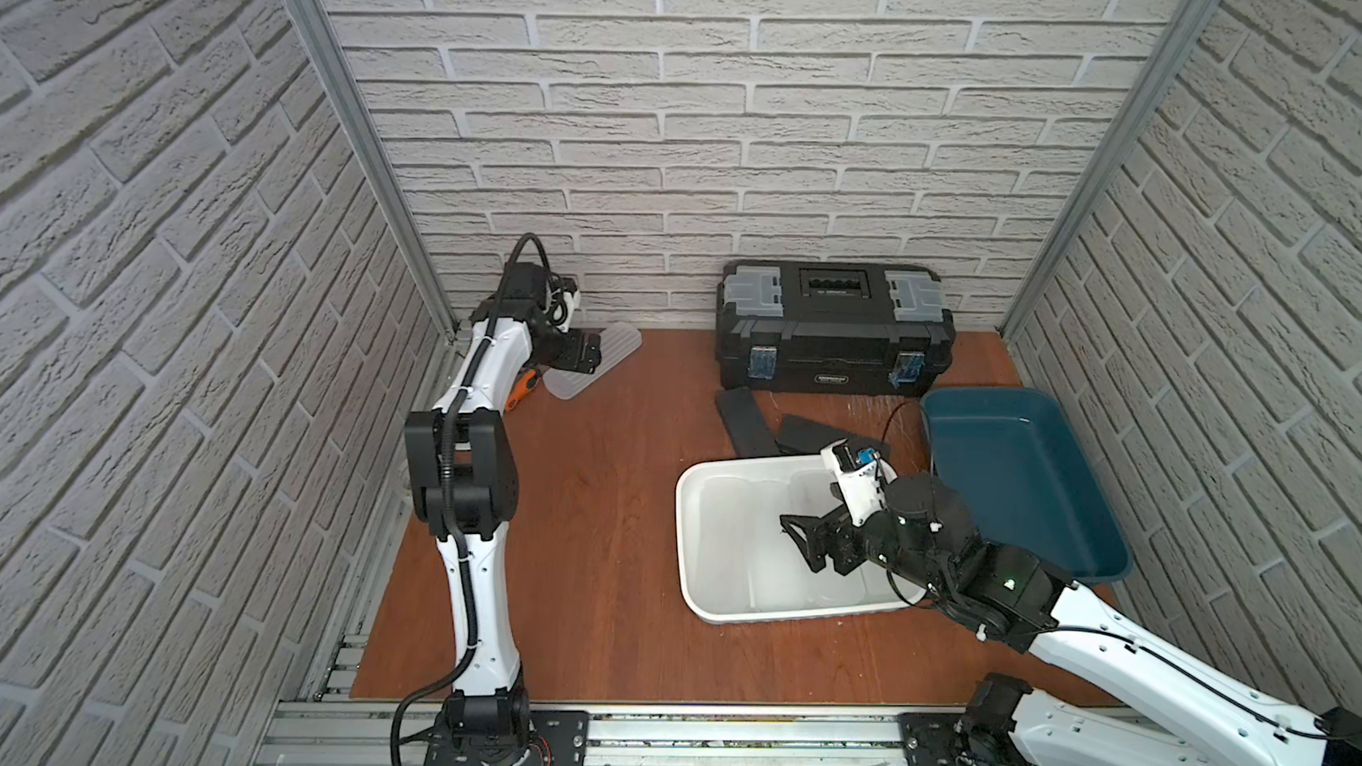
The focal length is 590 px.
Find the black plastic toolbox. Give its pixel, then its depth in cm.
(797, 326), 99.4 cm
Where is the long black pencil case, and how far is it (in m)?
(749, 436), 1.043 m
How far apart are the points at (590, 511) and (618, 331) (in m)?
0.395
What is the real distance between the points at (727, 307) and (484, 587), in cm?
60.5
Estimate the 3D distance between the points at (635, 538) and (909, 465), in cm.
49.0
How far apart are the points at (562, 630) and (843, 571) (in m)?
0.435
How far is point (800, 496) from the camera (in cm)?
95.0
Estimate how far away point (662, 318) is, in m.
1.262
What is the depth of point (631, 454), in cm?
103.8
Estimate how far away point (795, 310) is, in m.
1.017
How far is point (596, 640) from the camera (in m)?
0.844
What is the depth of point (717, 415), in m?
1.086
